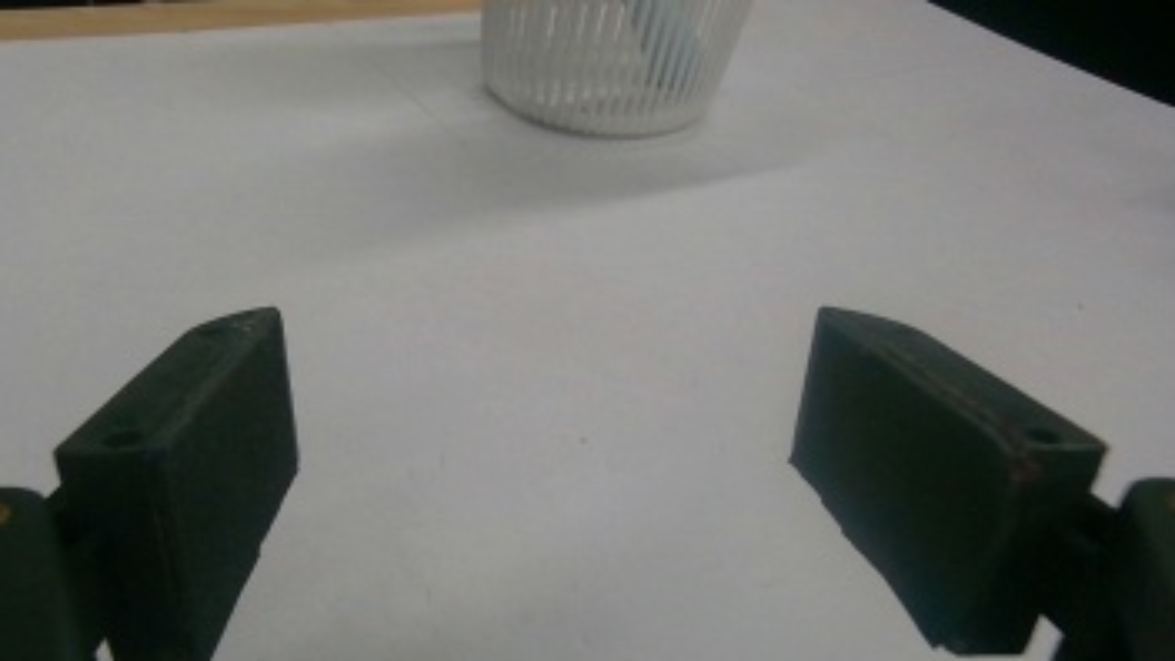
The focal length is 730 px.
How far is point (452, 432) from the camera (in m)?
0.207
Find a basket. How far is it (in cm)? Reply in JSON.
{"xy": [615, 61], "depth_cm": 32.5}
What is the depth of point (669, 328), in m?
0.256
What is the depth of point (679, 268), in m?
0.285
